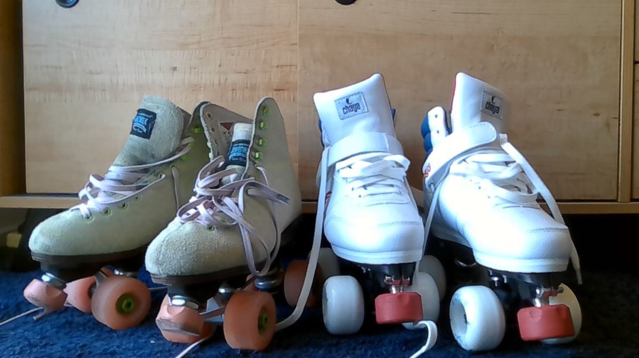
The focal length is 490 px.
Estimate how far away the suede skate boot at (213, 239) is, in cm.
51.9
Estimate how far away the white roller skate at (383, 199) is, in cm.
59.8
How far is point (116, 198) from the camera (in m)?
0.611
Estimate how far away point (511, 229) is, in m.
0.570
